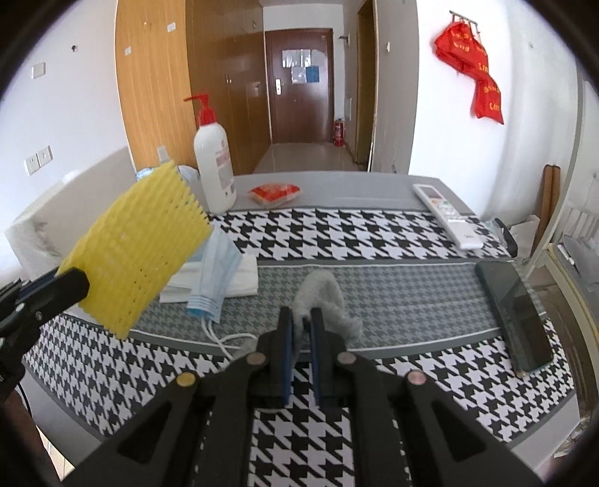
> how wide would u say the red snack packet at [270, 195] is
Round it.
Probably around 0.07 m.
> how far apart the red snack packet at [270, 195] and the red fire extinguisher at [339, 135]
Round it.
3.37 m or so.
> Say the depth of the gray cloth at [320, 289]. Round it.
It's roughly 0.13 m from the lens.
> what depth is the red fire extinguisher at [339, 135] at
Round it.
It's 3.16 m away.
